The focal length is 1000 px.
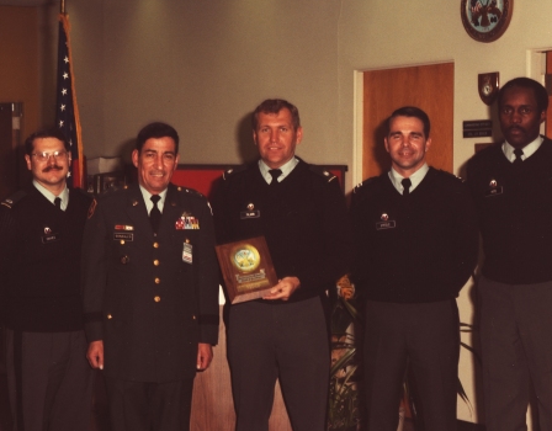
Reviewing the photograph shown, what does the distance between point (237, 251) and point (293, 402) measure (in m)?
0.66

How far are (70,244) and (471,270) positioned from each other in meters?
1.56

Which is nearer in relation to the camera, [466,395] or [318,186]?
[318,186]

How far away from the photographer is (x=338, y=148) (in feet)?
22.0

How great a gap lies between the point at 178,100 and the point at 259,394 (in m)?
4.70

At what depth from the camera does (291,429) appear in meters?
4.24

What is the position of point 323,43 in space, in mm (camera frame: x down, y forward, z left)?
(-1156, 6796, -317)

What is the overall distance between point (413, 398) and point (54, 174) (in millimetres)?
1954

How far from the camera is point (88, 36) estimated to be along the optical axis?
9375 mm

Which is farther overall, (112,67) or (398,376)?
(112,67)

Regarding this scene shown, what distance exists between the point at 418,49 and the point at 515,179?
7.68 ft

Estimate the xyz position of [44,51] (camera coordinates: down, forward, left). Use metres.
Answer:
(-1.66, 10.04, 2.34)

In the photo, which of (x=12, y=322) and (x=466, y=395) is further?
(x=466, y=395)

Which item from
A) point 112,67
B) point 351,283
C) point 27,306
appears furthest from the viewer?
point 112,67

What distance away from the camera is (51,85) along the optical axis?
10.00 metres

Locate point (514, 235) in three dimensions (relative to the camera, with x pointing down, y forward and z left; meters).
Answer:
(0.08, 3.85, -0.90)

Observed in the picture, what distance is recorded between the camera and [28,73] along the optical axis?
10081 millimetres

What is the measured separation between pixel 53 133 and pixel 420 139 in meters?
1.41

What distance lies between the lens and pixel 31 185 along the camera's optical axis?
384 cm

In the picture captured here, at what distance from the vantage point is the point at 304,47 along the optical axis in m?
6.97

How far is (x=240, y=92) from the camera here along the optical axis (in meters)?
7.60

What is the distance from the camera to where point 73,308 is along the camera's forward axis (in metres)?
3.80

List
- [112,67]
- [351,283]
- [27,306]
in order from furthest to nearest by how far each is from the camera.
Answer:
[112,67]
[351,283]
[27,306]
